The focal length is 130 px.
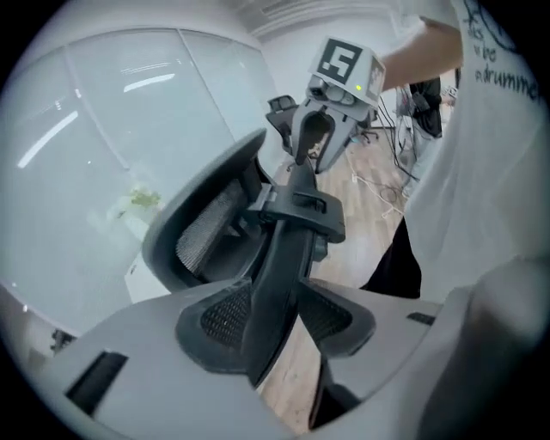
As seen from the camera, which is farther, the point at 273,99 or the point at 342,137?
the point at 273,99

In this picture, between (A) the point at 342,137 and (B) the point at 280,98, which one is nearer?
(A) the point at 342,137

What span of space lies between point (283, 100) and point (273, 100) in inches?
4.37

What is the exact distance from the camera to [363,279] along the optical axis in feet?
2.398

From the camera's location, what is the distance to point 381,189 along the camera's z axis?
45.79 inches

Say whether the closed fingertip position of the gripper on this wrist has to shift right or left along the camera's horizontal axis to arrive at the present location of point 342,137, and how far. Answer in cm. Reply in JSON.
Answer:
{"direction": "right", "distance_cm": 9.2}

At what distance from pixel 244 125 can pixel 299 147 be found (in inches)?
62.14

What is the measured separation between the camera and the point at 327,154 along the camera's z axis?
184 millimetres

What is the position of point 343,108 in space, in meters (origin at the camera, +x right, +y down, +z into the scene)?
(0.100, -0.161, 0.144)

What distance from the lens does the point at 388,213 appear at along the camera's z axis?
96.6cm

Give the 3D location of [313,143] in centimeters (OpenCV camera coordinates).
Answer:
(7.4, -14.6, 22.6)

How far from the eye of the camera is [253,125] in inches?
58.75

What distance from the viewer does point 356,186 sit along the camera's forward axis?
1329 mm

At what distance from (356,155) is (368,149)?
0.349 meters

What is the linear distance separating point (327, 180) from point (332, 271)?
115.4 cm

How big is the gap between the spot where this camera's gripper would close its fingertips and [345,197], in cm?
141.9

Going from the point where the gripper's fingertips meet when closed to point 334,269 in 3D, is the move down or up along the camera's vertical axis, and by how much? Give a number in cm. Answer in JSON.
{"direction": "down", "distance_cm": 32.6}

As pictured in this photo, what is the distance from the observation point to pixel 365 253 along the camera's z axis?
839mm

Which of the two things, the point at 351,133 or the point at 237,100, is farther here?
the point at 237,100

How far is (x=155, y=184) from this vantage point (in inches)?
26.38

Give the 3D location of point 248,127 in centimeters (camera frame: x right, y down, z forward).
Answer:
(-33.5, -115.0, 143.2)

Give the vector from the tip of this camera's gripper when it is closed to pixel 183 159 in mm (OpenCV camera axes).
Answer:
(-712, -505, 714)

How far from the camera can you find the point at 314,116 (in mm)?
192

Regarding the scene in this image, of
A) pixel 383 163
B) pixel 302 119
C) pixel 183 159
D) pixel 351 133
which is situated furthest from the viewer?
pixel 383 163

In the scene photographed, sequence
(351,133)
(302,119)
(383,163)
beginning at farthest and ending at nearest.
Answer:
1. (383,163)
2. (302,119)
3. (351,133)

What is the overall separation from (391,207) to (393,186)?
34.8 cm

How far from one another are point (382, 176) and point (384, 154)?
2.194 ft
